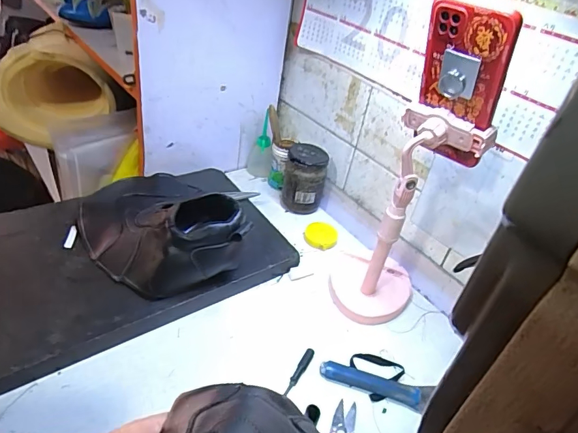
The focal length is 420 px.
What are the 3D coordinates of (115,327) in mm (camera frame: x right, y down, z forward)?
(-186, 119, 454)

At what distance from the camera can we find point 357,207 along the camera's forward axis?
67.9 cm

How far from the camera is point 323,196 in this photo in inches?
28.44

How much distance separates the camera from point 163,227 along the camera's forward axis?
0.521 metres

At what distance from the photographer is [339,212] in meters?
0.713

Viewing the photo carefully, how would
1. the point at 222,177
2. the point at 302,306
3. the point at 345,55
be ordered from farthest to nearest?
1. the point at 222,177
2. the point at 345,55
3. the point at 302,306

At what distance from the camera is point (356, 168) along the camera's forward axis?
0.661 meters

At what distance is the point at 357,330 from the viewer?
0.528 meters

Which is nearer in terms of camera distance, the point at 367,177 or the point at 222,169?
the point at 367,177

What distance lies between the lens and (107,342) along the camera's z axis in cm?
45.4

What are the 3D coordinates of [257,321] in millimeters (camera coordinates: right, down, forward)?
(-39, 128, 516)

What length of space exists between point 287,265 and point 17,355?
0.318m

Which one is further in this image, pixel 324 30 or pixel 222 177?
pixel 222 177

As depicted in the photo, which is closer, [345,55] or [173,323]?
[173,323]

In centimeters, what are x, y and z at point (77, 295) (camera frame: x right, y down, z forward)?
(-24.0, 9.0, 48.0)

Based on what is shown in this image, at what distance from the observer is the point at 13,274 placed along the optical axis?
0.494 m

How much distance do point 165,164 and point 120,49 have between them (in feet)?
0.803

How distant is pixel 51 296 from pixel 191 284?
0.155 metres

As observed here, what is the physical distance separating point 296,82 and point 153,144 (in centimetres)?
26.0

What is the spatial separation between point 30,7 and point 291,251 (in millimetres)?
1371

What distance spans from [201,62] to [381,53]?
0.262 meters

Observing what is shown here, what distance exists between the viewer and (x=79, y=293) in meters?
0.482

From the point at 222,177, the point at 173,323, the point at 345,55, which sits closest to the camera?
the point at 173,323
